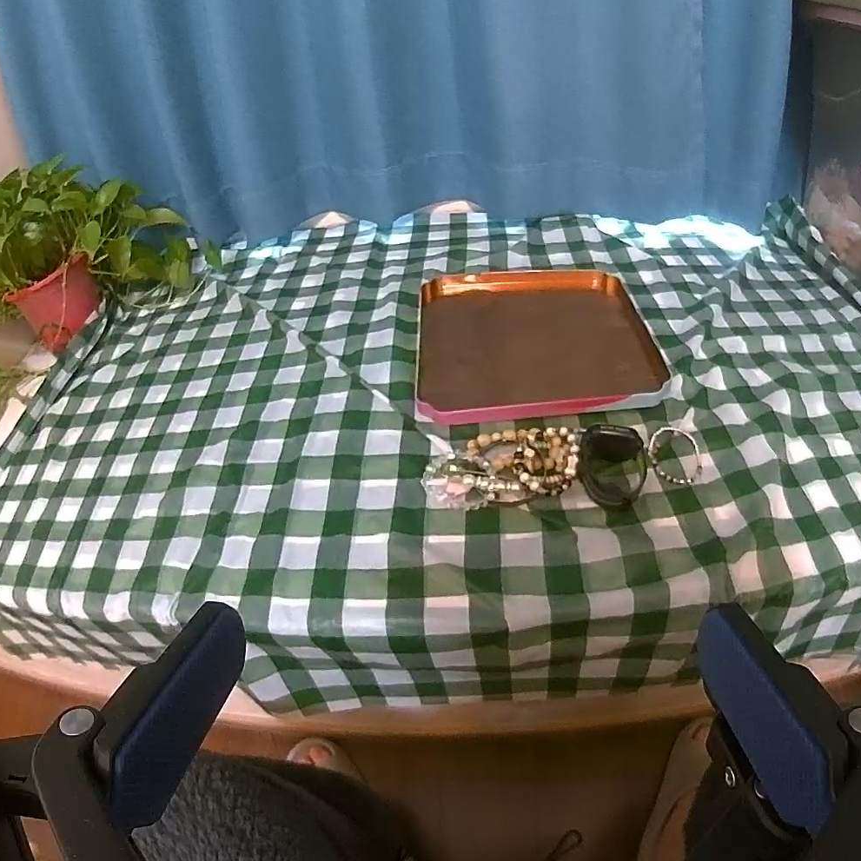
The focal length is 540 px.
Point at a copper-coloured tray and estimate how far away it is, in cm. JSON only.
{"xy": [542, 404], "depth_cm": 48.2}
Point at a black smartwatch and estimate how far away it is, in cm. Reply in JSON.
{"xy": [612, 465], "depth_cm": 44.8}
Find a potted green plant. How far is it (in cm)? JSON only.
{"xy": [51, 252], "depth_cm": 55.1}
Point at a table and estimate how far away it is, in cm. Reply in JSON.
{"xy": [312, 486], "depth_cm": 45.0}
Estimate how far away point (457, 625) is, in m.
0.36
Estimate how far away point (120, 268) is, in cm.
58.8
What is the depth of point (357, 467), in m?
0.46
